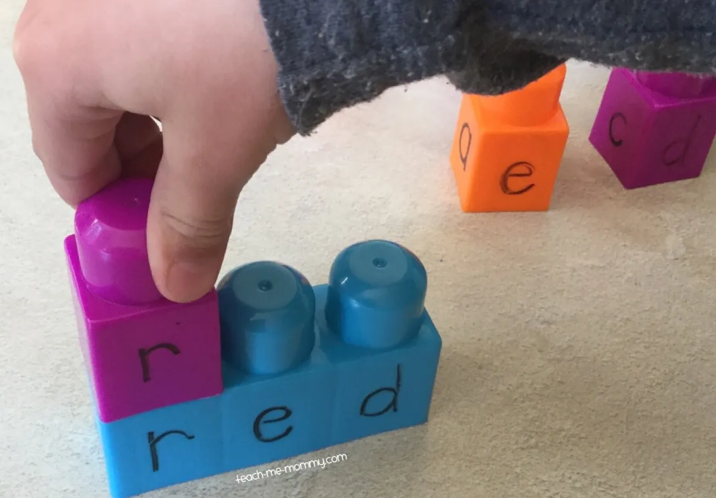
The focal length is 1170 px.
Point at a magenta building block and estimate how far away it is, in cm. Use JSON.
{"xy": [135, 311], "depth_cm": 25.1}
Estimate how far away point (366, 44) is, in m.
0.20
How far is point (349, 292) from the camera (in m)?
0.28
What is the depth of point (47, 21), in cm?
20.3
